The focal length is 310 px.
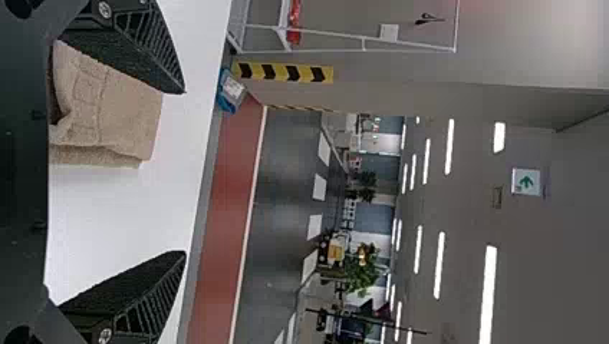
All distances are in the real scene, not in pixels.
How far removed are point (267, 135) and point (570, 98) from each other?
2.708 m

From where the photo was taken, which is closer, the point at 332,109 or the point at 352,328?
the point at 332,109

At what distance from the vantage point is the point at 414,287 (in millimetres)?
8399

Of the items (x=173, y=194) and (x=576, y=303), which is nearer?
(x=173, y=194)

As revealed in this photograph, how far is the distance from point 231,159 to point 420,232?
7119 mm

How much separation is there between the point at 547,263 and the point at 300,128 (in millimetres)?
3660

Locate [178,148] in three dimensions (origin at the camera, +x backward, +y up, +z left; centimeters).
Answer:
(-54.0, 3.9, 22.6)

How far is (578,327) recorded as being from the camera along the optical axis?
223.3 centimetres

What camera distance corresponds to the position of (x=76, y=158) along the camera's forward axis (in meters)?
0.322

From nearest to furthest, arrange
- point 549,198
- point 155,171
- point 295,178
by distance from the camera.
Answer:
point 155,171
point 549,198
point 295,178

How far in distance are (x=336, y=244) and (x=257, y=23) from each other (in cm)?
763.8

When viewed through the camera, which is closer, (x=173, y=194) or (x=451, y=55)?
(x=173, y=194)

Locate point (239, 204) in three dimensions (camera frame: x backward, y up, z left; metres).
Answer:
(-3.003, -0.323, 0.674)

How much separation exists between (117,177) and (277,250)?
426.5 centimetres

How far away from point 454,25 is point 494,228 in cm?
282.6

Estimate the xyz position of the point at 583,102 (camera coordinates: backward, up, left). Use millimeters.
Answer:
(-2140, 474, -1901)

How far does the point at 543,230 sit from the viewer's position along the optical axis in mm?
2784

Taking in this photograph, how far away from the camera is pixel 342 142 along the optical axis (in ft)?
29.569

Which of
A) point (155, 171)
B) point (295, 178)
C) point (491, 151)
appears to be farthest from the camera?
point (295, 178)

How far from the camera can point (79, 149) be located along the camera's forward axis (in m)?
0.329

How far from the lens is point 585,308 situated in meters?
2.181

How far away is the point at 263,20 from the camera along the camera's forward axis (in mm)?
2426

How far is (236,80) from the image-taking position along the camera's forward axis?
230.3cm
